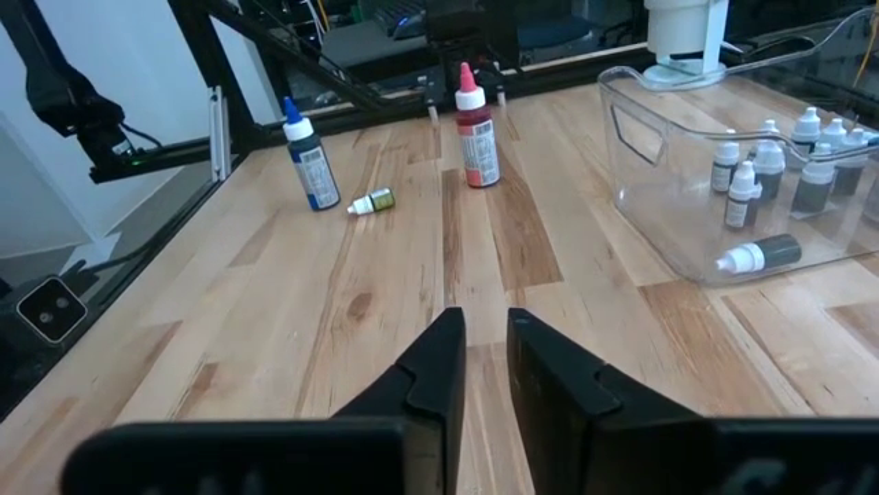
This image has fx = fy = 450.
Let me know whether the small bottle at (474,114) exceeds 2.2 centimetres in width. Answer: yes
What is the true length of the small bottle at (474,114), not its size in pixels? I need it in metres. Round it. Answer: 0.12 metres
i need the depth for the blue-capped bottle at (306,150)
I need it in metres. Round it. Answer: 0.46 metres
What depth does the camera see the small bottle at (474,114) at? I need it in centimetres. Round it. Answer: 43 centimetres
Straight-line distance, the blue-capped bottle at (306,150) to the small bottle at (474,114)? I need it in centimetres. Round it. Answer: 18 centimetres
